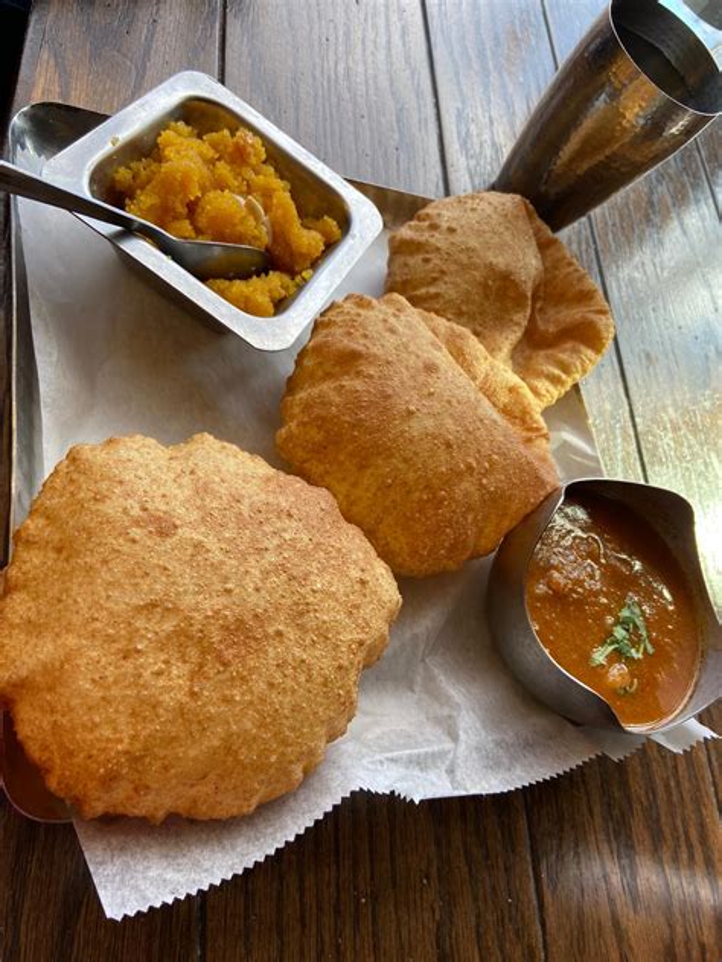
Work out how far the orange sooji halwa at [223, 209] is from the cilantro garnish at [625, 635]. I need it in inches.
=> 9.3
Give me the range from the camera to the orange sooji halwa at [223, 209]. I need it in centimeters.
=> 52.6
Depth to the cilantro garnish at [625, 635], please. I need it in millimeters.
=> 524
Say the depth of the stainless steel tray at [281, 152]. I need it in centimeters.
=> 56.0
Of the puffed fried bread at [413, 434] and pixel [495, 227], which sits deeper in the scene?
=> pixel [495, 227]
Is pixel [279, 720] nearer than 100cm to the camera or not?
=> Yes
